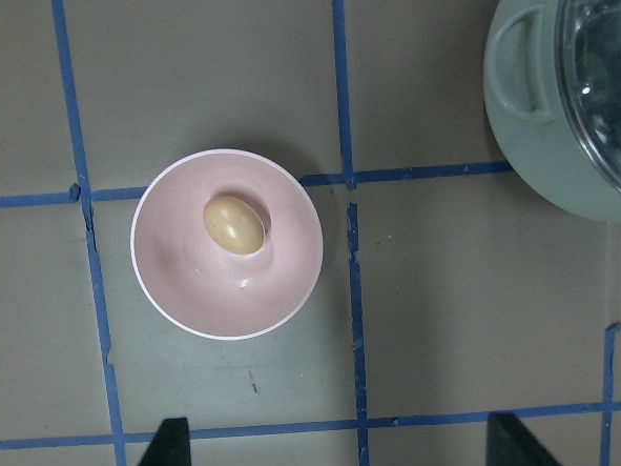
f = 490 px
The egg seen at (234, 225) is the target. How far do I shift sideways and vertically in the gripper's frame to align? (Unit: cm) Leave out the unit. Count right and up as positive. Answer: [-6.4, 5.5]
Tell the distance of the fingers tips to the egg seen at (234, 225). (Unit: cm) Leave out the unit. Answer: 26.2
